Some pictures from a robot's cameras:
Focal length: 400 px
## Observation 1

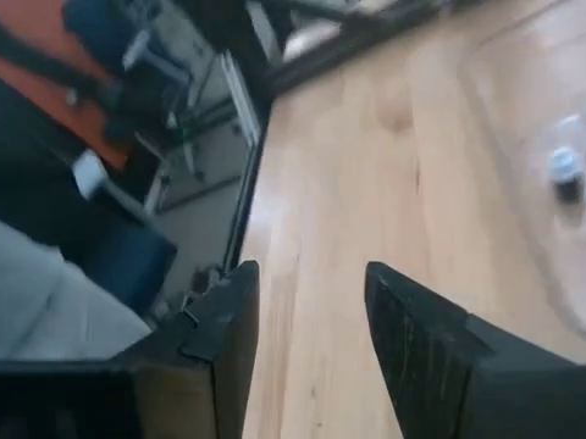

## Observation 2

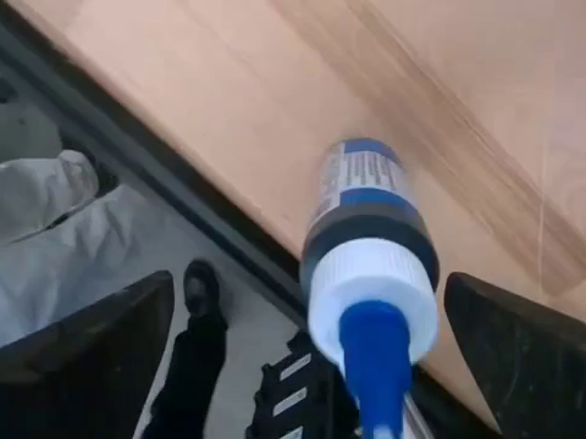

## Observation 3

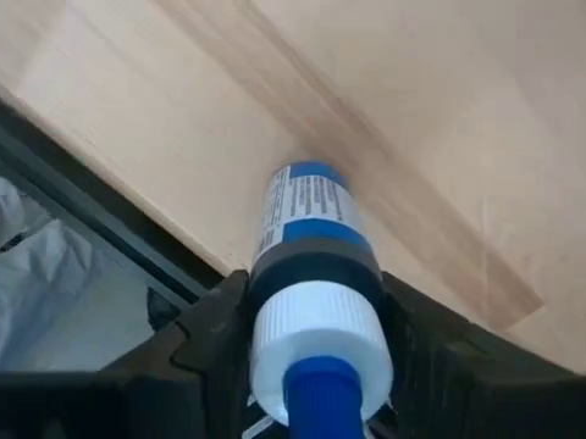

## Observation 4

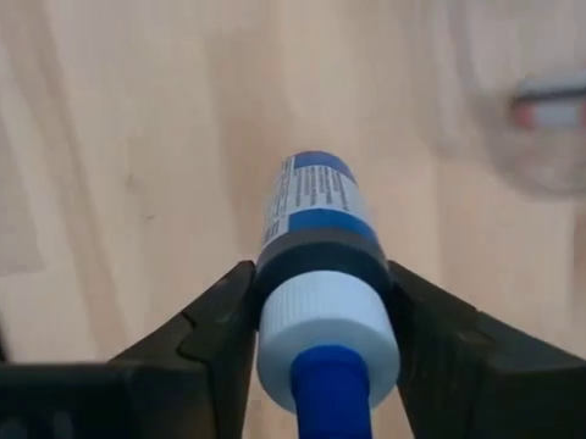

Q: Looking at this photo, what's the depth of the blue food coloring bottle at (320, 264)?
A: 86 mm.
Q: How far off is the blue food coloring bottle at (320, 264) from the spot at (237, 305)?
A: Roughly 21 mm in a straight line.
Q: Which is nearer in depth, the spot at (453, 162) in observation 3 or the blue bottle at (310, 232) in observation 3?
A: It's the blue bottle at (310, 232) in observation 3.
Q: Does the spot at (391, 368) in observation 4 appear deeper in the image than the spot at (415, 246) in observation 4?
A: no
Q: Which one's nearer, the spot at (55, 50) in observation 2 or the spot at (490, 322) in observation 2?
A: The closer one is the spot at (490, 322) in observation 2.
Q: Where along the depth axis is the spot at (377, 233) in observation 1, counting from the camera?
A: It's roughly 401 mm from the lens.
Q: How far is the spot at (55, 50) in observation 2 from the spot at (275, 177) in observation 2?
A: About 106 mm apart.
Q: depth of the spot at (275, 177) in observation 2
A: Maybe 175 mm.
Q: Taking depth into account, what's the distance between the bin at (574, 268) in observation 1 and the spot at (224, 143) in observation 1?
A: 2577 mm or so.
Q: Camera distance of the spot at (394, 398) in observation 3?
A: About 93 mm.
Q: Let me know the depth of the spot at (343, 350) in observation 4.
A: 73 mm from the camera.
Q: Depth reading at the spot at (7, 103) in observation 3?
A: It's roughly 155 mm from the lens.
